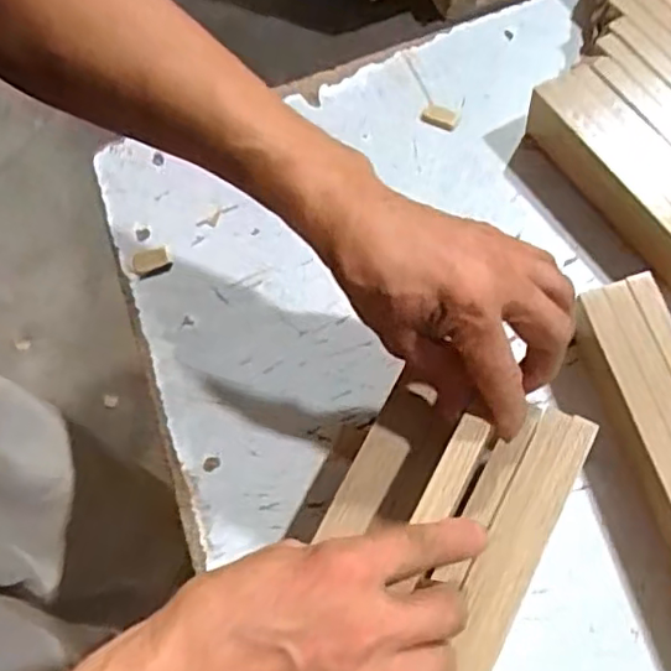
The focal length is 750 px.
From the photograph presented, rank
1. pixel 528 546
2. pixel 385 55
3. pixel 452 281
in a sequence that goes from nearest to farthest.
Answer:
1. pixel 452 281
2. pixel 528 546
3. pixel 385 55

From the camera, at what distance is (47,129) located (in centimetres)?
176.4

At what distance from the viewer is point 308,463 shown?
480 mm

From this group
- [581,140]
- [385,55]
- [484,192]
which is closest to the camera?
[581,140]

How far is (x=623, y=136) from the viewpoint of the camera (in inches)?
19.69

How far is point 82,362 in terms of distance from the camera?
153.6cm

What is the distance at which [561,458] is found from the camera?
40.5 cm

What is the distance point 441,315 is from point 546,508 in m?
0.128

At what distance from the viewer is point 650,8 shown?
0.533 meters

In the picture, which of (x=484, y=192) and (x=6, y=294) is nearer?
(x=484, y=192)

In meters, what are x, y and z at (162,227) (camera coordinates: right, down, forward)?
(-0.126, -0.081, 0.568)

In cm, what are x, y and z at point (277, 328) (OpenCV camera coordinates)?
(-3.8, -0.5, 52.5)

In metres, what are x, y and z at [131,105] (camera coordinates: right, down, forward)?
(-0.101, -0.116, 0.384)

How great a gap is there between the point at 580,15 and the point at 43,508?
612 millimetres

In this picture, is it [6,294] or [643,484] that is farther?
[6,294]

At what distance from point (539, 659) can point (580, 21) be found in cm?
47.7

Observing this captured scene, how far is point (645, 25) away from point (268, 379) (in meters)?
0.374

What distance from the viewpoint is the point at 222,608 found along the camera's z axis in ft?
1.015

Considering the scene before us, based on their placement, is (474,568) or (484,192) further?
(484,192)

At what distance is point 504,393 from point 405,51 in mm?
352

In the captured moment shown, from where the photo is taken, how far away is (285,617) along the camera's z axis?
299mm

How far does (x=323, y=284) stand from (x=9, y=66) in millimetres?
238

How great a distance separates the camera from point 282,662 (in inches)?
11.68
